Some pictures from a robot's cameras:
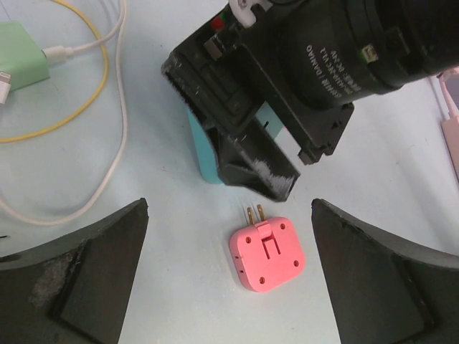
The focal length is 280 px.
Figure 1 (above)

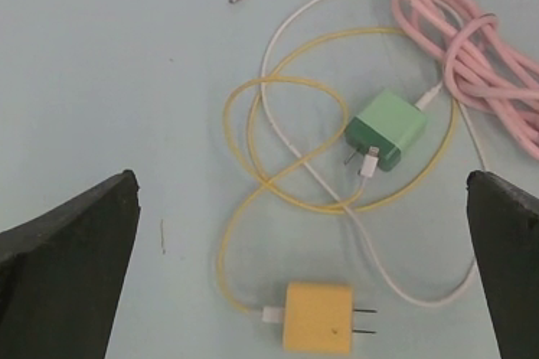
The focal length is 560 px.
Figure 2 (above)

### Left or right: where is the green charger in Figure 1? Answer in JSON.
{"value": "left"}

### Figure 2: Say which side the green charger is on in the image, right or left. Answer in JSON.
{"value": "right"}

